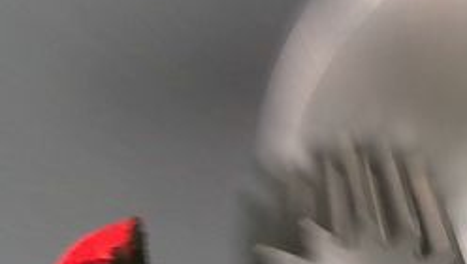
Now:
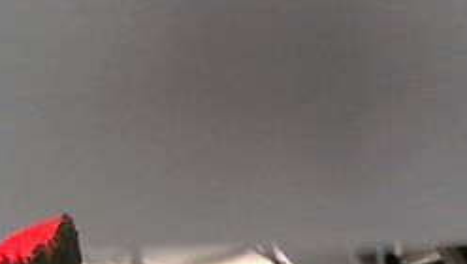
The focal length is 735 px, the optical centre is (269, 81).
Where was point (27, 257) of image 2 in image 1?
on the gripper
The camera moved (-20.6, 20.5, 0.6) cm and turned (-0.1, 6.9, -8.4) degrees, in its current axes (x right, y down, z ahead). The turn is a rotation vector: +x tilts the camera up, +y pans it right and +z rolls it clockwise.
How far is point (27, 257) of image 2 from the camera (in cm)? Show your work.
Match in image 1: it moves with the camera, so can't triangulate
Depth by eye ≈ 8.4 cm
